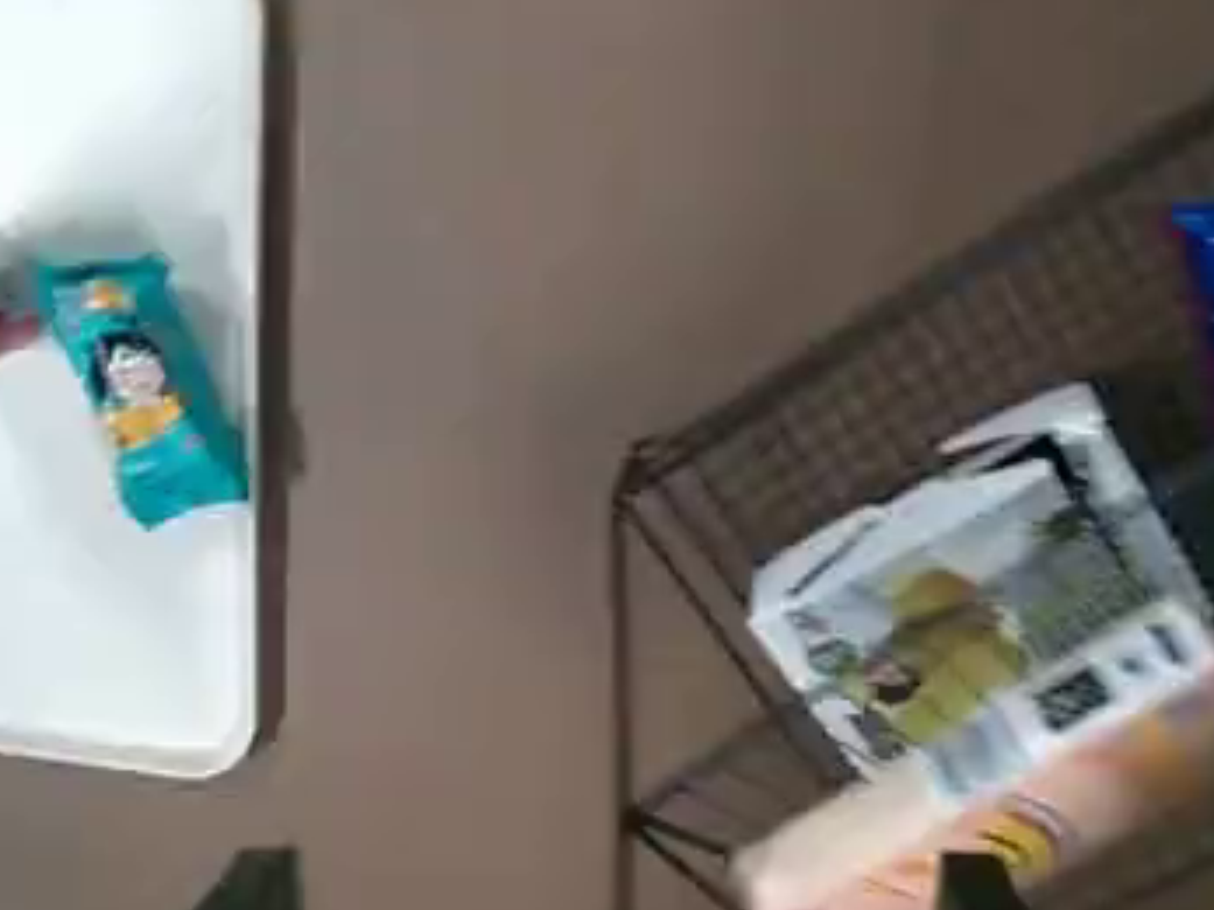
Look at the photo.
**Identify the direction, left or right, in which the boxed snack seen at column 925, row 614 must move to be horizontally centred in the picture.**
left

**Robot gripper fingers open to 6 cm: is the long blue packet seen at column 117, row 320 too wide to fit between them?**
no

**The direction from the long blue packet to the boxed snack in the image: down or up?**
down

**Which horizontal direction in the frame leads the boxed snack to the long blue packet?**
left

